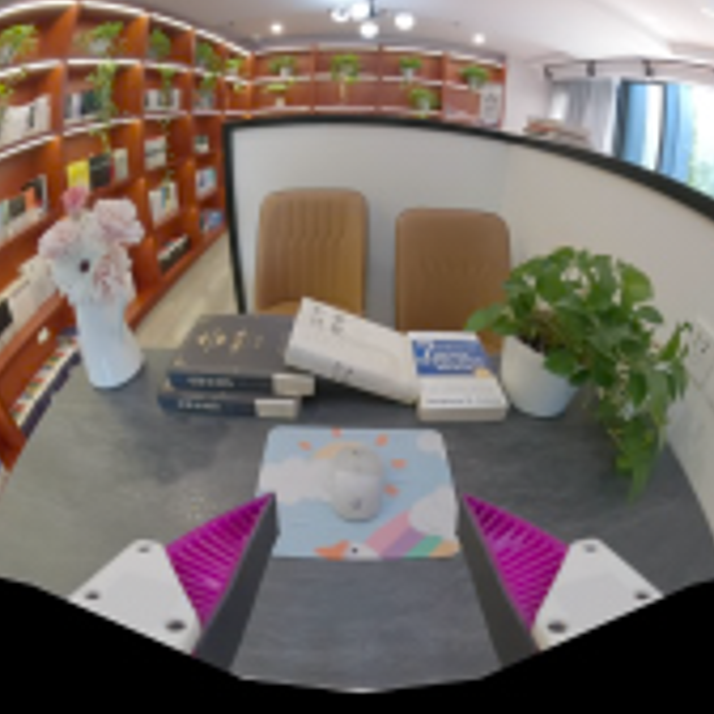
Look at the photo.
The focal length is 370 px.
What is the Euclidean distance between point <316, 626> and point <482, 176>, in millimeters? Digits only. 1535
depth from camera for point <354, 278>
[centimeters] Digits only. 139.0
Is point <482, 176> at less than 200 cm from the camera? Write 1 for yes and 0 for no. 1
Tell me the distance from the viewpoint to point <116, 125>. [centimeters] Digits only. 168.6
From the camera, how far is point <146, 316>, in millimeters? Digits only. 2352
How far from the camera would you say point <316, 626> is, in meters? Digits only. 0.312
